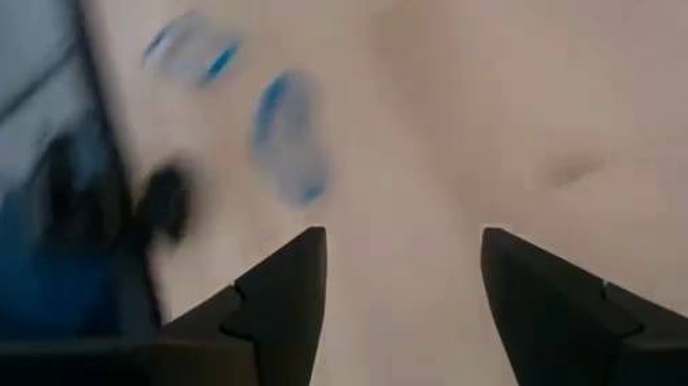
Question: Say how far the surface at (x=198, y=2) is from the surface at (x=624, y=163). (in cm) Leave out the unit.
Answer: 28.5

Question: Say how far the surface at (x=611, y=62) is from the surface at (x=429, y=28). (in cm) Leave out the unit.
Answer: 9.0

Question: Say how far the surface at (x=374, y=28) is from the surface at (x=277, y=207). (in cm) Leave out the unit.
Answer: 11.6

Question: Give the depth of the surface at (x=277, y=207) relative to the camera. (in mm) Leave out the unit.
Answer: 259

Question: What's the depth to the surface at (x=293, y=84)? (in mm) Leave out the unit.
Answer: 265

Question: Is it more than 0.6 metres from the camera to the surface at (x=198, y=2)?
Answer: No.

